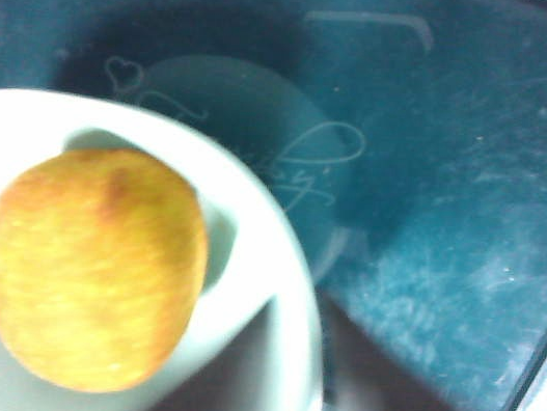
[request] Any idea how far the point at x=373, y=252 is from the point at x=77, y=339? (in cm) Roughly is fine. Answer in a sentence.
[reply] The Euclidean distance from the point at x=373, y=252 to the point at x=77, y=339 measures 9 centimetres.
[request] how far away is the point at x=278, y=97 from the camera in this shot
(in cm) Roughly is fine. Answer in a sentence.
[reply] Along the camera's viewing axis, the point at x=278, y=97 is 14 centimetres out.
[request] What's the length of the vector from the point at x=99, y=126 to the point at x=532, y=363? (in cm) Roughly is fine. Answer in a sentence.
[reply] The estimated distance from the point at x=532, y=363 to the point at x=99, y=126 is 15 centimetres.
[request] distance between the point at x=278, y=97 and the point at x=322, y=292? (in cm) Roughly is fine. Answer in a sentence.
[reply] A string stretched from the point at x=278, y=97 to the point at x=322, y=292 would measure 7 centimetres.
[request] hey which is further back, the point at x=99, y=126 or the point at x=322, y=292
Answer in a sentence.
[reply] Between the point at x=322, y=292 and the point at x=99, y=126, the one that lies farther from the camera is the point at x=322, y=292.
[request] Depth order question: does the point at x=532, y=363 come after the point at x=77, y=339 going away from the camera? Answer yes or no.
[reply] Yes
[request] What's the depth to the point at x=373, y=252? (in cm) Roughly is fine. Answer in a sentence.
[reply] The camera is separated from the point at x=373, y=252 by 15 centimetres.
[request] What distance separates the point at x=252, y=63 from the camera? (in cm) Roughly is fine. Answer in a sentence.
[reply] The range from the camera to the point at x=252, y=63 is 14 centimetres.
